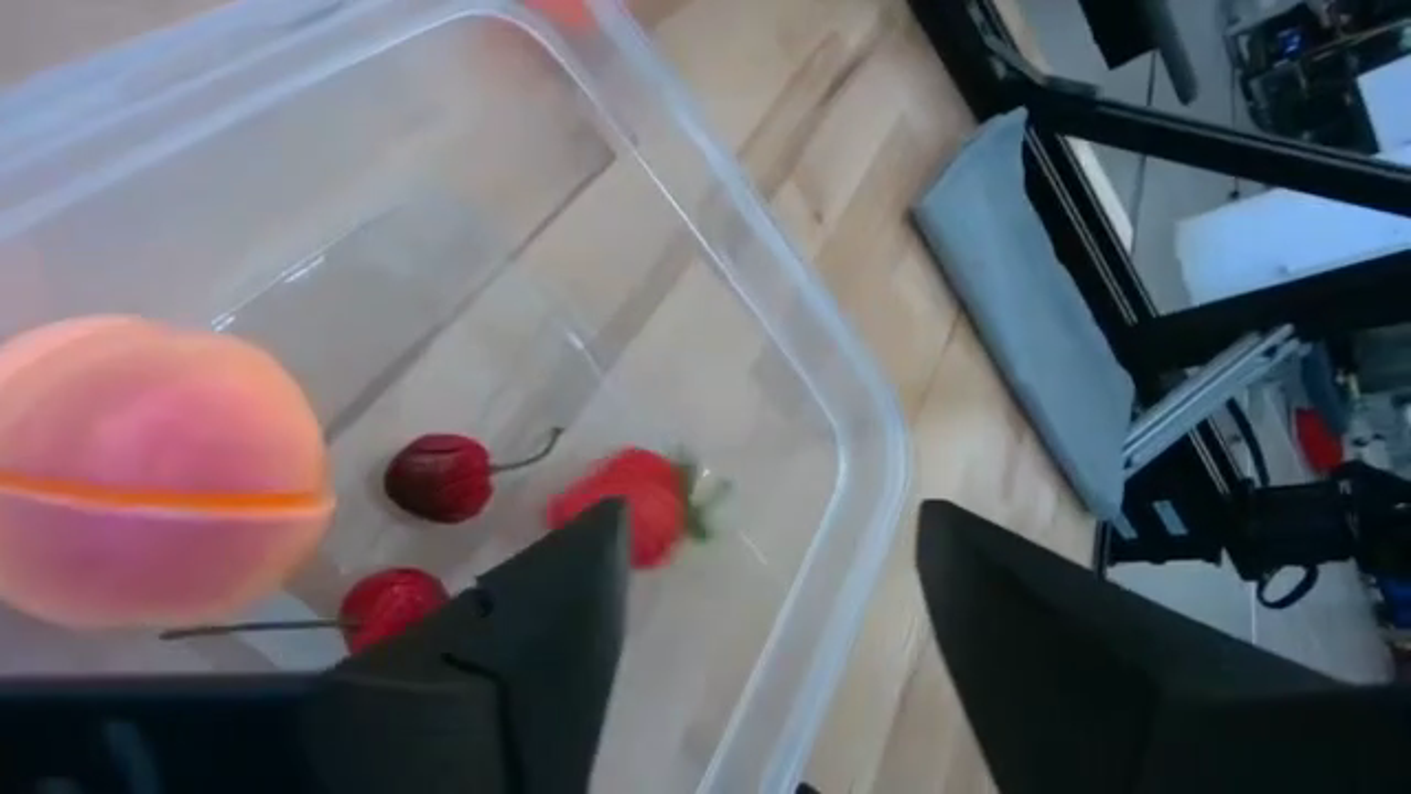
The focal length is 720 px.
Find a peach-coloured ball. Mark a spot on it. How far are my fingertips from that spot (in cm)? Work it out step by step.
Where the fingertips would meet: at (777, 529), depth ≈ 11.0 cm
Peach-coloured ball: at (155, 468), depth ≈ 10.6 cm
Ahead = object depth - fingertip depth = 10.6 - 11.0 = -0.4 cm
Right of the fingertips ≈ -9.3 cm
Down from the fingertips ≈ -0.9 cm
Straight-line distance = √(ahead² + right² + down²) = √((-0.4)² + (-9.3)² + (-0.9)²) = 9.4 cm
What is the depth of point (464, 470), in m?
0.167
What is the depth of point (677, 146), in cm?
17.6
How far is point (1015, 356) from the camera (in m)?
0.399
